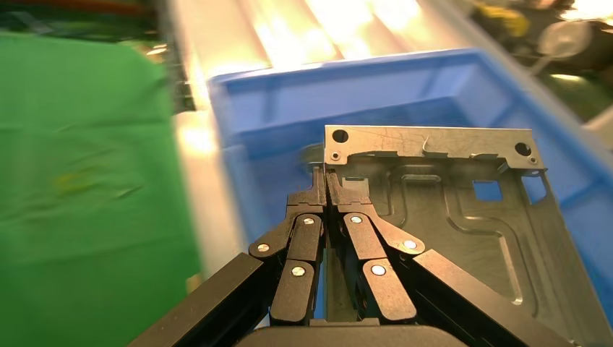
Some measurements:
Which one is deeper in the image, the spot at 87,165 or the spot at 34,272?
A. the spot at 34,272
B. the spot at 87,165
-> B
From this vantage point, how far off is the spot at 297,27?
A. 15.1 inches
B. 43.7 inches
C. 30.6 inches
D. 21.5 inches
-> D
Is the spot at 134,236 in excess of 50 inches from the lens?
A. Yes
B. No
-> B
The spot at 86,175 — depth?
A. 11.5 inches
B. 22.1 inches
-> B
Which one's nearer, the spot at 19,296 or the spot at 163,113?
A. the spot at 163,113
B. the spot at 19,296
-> B
